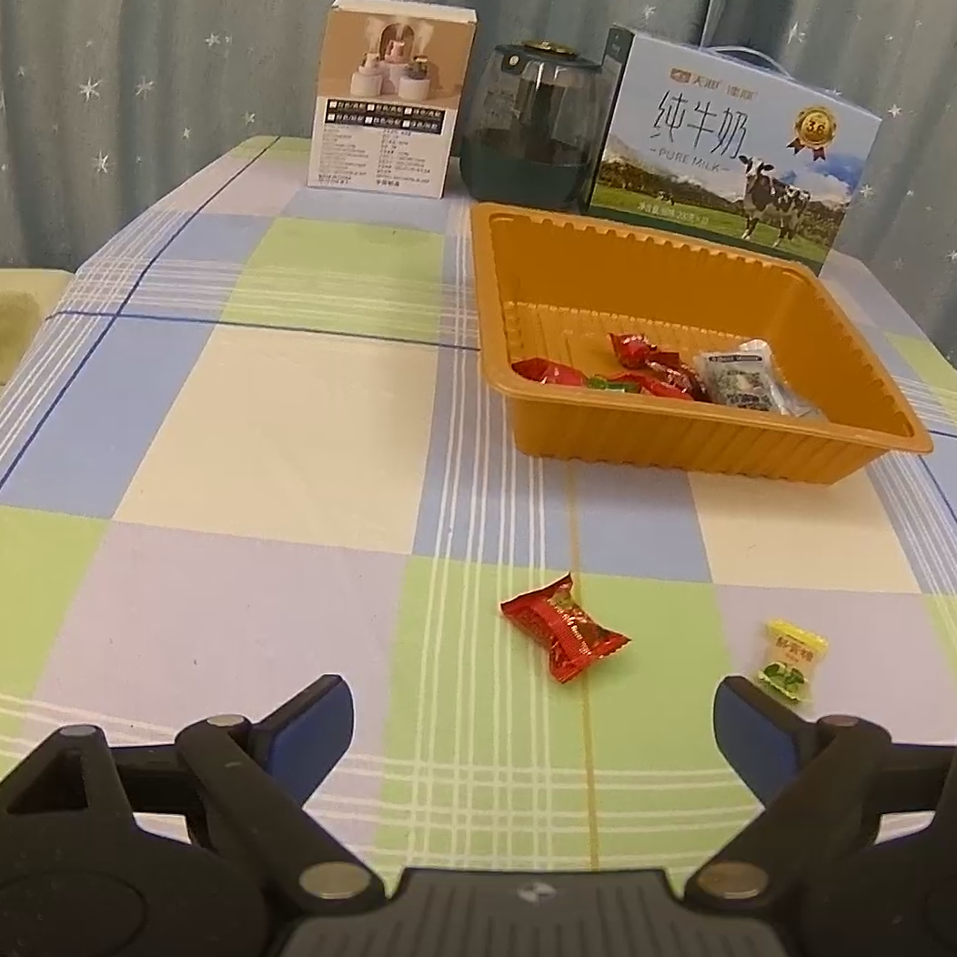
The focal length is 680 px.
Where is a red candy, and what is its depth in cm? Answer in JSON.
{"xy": [564, 630], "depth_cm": 27.1}
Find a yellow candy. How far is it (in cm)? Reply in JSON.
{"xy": [791, 660], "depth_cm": 29.6}
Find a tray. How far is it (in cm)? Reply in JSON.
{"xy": [553, 246], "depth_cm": 44.7}
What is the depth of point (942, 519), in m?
0.417
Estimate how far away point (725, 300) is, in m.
0.488
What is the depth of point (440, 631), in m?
0.279
